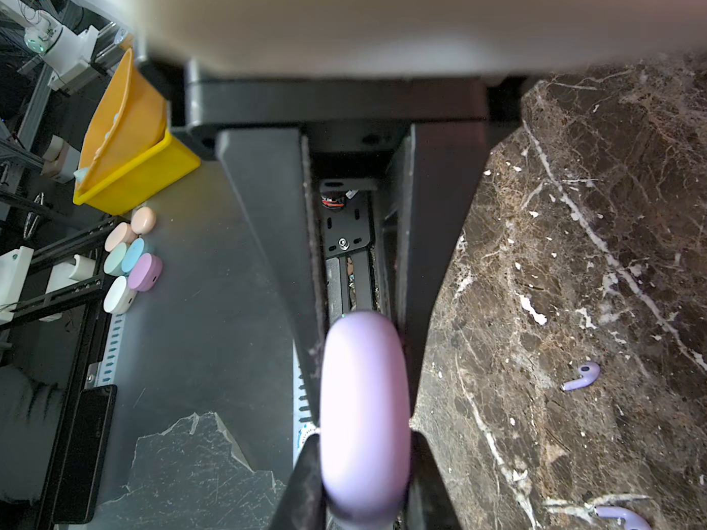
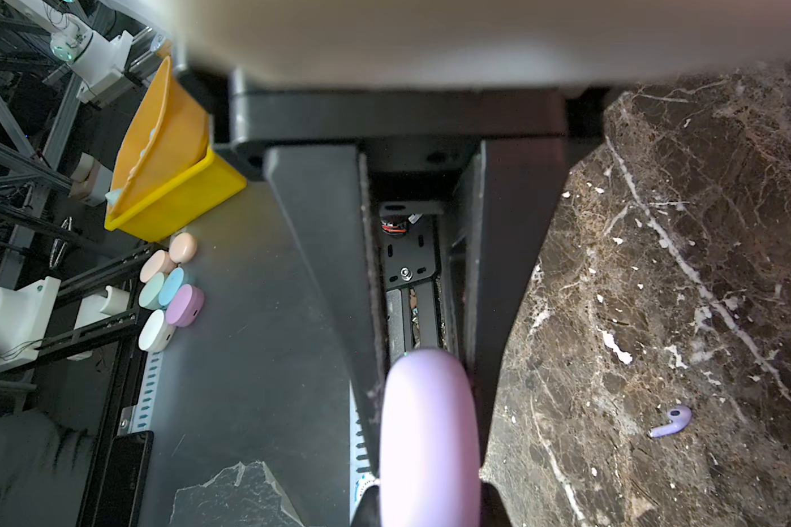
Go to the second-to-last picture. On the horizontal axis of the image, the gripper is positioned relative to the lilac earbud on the left.
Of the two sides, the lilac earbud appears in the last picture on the right.
